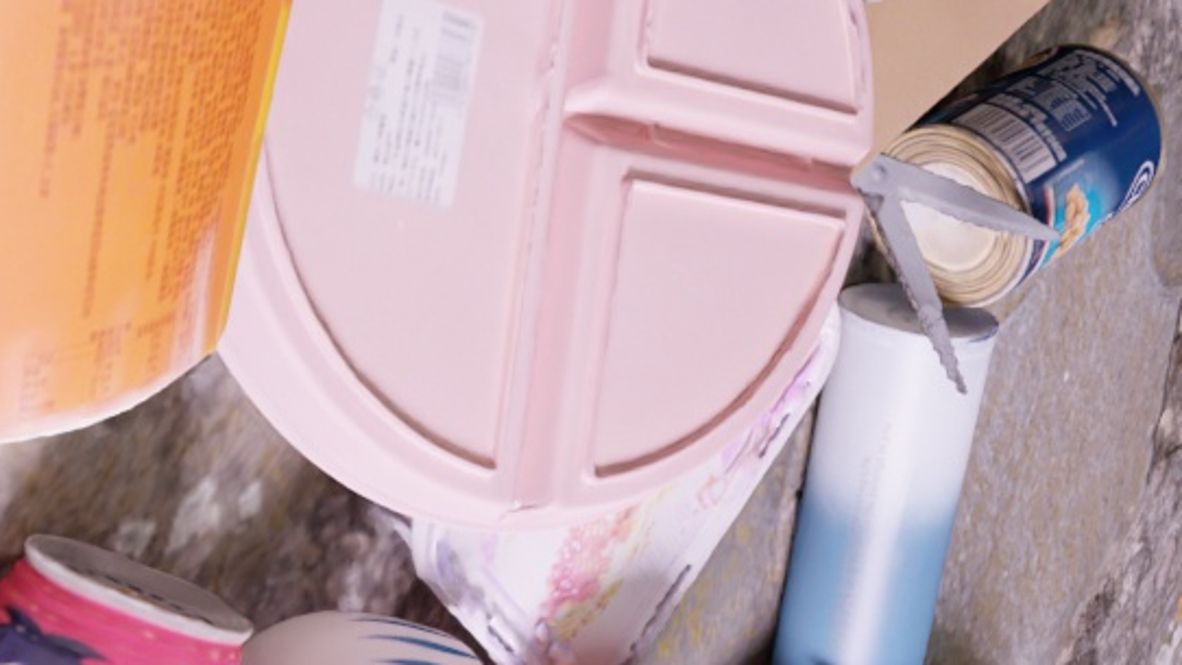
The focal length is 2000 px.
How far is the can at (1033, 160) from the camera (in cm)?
79.5
